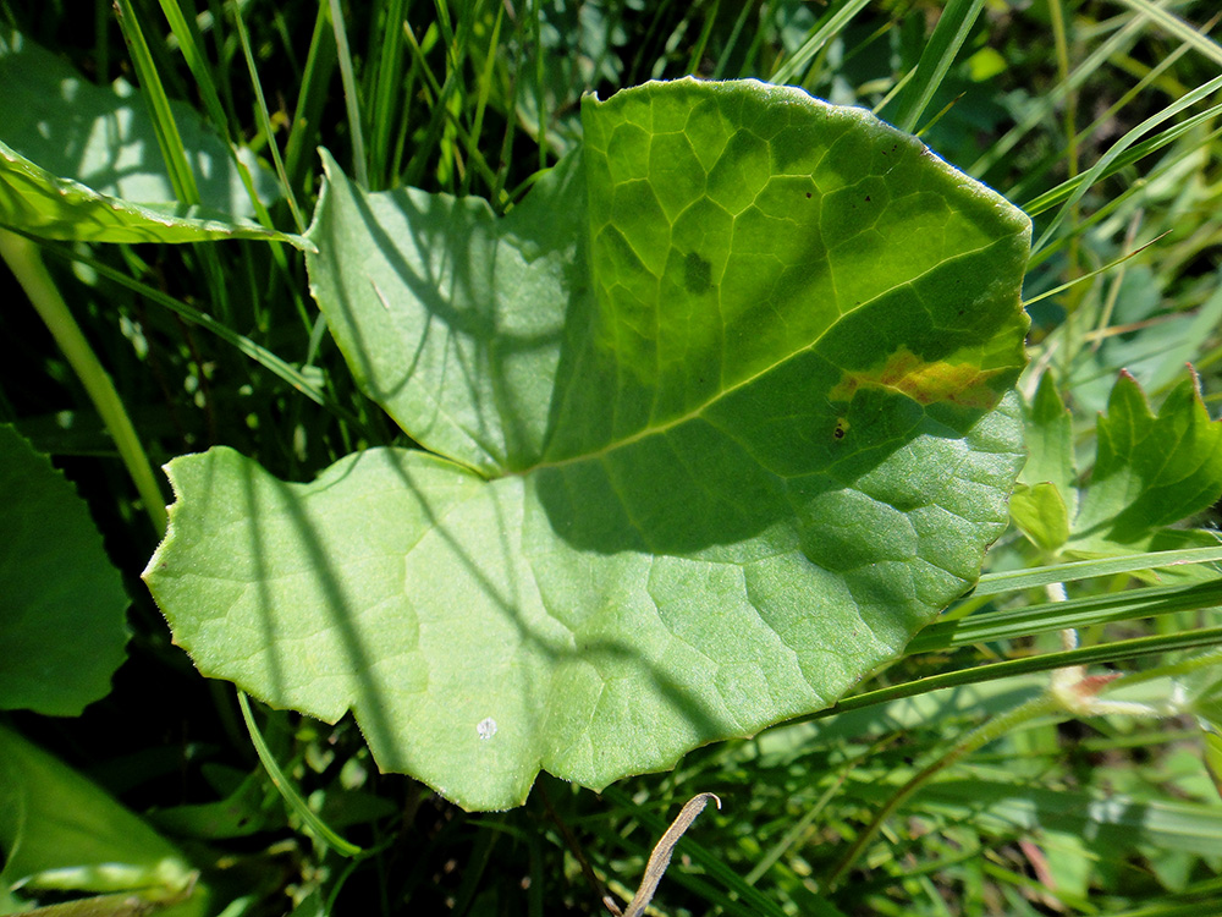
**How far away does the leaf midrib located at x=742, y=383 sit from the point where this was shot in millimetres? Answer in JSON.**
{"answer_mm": 147}

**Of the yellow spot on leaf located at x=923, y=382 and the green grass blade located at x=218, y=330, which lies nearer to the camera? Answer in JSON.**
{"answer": "yellow spot on leaf"}

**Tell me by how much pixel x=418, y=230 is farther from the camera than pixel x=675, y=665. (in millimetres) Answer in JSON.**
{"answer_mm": 26}

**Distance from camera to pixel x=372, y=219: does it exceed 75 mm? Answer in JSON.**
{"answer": true}

